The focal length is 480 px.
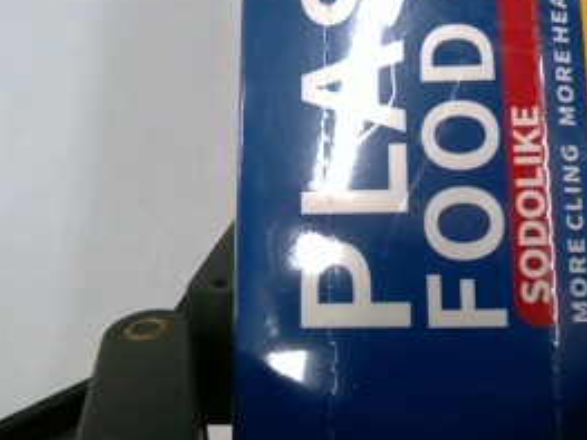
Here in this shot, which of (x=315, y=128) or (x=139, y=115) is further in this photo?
(x=139, y=115)

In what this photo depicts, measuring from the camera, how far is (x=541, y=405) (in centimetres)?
6.3

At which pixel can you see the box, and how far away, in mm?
[425, 190], 74 mm

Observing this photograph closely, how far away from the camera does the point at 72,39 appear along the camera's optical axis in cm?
17.9

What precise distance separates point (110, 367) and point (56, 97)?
135 millimetres

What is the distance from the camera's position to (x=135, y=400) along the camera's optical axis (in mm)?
63

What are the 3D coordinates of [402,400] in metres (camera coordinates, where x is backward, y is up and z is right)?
(-0.068, -0.026, 0.016)

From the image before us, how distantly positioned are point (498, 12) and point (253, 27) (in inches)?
1.61

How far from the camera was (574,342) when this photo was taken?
0.064 metres

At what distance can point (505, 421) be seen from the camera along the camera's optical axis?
0.211 ft

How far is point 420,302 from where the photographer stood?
0.231ft

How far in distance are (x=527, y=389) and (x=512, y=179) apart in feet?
0.102

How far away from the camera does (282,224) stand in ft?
0.256

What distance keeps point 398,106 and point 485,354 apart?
4.1cm

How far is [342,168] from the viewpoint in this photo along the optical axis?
0.077 metres

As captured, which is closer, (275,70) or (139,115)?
(275,70)

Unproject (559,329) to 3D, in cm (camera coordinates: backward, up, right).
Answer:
(-6.5, -1.6, 3.8)

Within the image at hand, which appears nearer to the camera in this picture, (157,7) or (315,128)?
(315,128)
